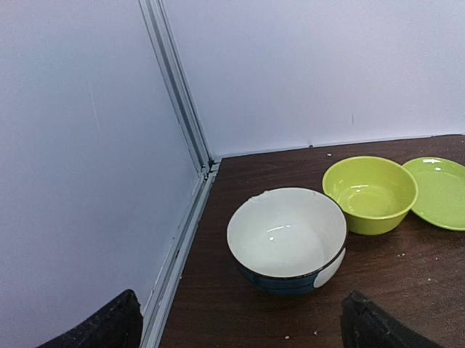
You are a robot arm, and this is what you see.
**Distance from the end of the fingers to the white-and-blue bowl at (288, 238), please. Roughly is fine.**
17 cm

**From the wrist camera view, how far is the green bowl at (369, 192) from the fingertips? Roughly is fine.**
26 cm

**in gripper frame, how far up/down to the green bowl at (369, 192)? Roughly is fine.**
5 cm down

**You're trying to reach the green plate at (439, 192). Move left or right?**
right

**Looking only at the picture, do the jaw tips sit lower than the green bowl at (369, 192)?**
yes

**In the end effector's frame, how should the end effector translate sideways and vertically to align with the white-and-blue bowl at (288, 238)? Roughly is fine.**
5 cm to the right, 7 cm down

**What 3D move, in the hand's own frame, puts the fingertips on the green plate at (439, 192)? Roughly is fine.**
28 cm to the right, 4 cm down, 18 cm forward

